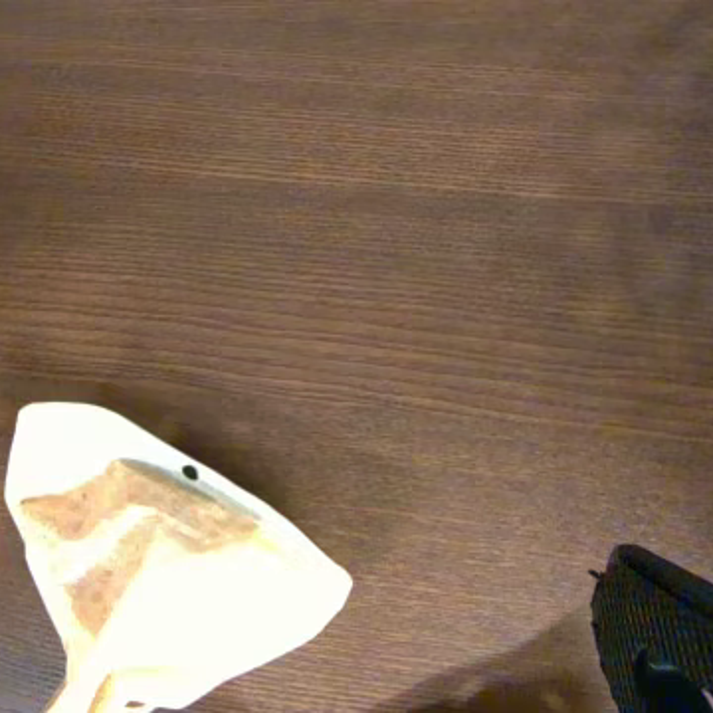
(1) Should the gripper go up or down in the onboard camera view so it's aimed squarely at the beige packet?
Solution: down
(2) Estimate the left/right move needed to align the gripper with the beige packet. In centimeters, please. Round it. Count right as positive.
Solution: -3
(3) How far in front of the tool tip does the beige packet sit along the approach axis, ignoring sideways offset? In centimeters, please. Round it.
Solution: 10
